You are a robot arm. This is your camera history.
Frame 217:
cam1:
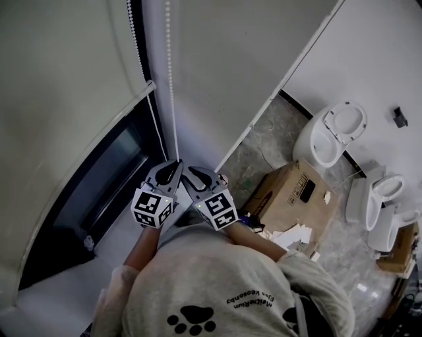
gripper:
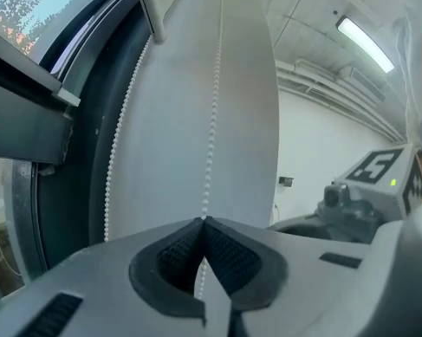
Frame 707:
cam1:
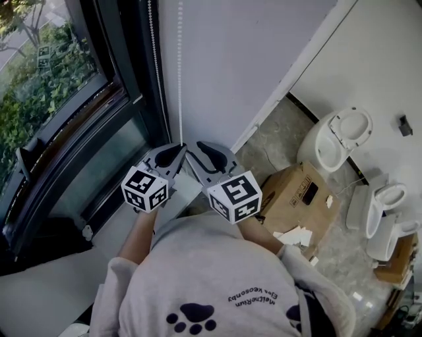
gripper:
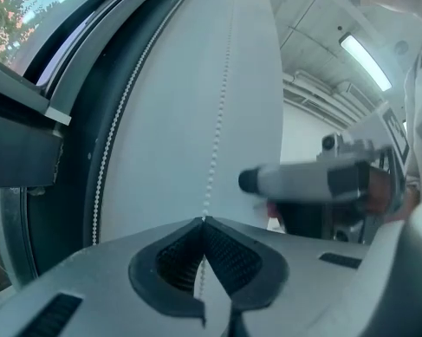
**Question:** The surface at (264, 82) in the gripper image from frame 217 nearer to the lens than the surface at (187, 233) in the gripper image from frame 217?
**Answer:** nope

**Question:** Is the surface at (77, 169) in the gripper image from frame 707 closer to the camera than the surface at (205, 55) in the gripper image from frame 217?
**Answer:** yep

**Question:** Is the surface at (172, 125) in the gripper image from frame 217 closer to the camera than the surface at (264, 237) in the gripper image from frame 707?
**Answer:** nope

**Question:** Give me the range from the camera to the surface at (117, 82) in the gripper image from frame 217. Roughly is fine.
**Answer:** 128 mm

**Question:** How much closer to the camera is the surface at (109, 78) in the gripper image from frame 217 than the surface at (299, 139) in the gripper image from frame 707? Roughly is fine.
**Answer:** 1747 mm

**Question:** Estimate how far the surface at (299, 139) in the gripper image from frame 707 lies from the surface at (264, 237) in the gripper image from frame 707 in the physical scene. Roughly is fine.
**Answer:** 2318 mm

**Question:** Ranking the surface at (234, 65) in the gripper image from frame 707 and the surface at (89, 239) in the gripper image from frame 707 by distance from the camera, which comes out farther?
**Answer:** the surface at (234, 65) in the gripper image from frame 707

